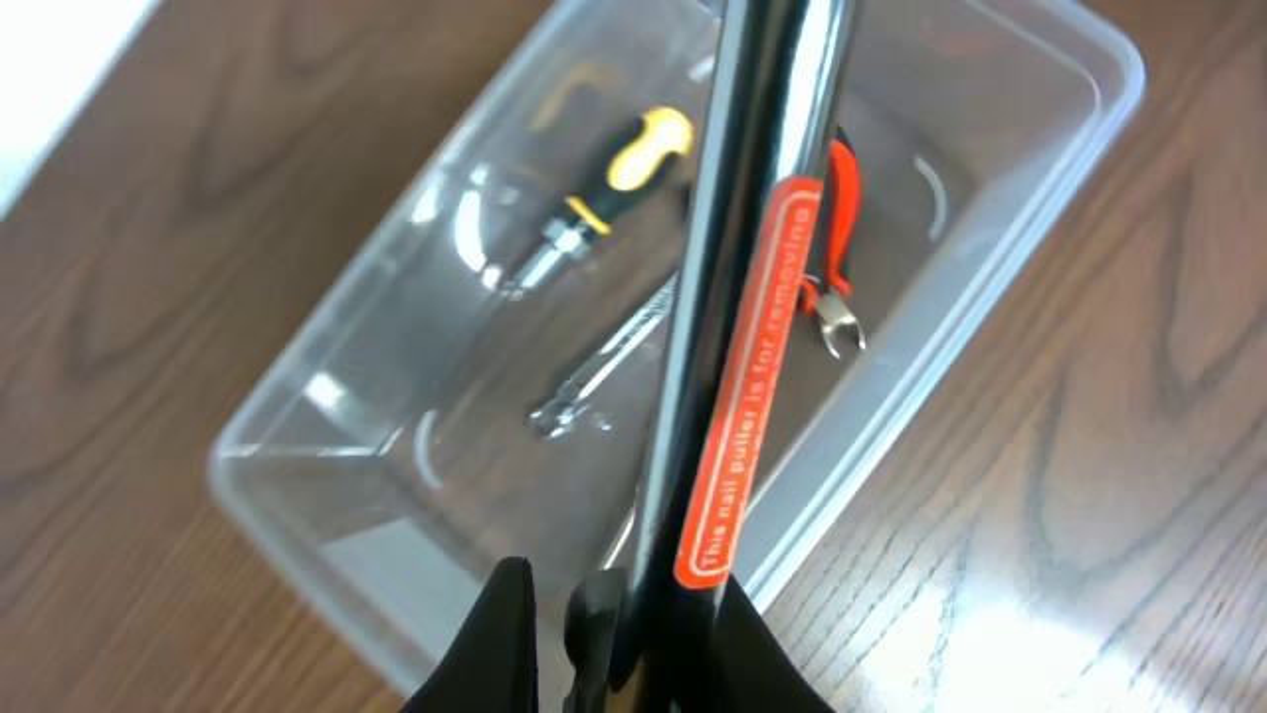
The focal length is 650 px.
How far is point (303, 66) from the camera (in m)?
0.367
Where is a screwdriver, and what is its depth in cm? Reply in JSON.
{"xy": [644, 149], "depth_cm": 30.9}
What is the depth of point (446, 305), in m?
0.322
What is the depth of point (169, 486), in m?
0.342
